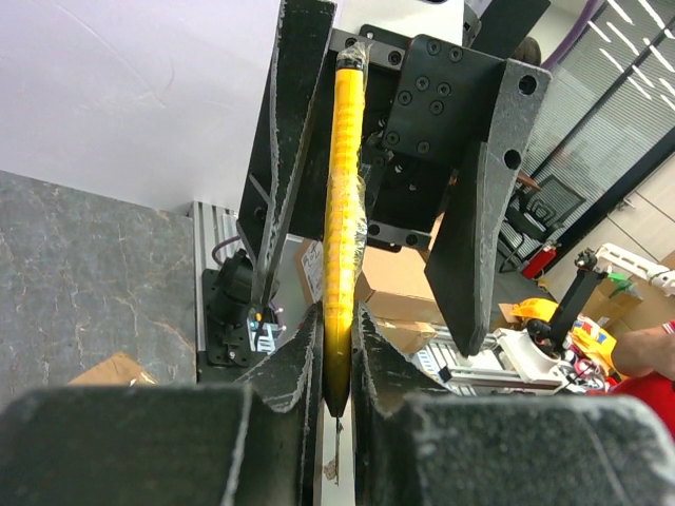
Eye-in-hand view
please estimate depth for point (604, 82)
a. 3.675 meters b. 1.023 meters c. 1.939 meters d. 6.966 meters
a.
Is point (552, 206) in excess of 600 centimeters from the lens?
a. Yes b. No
b.
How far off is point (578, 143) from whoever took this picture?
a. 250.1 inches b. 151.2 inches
b.
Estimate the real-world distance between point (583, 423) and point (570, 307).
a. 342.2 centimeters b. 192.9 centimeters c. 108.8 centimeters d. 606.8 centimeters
c.
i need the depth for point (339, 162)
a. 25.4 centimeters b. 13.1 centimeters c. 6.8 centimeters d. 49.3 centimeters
b.
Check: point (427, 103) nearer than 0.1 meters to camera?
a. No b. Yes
a.
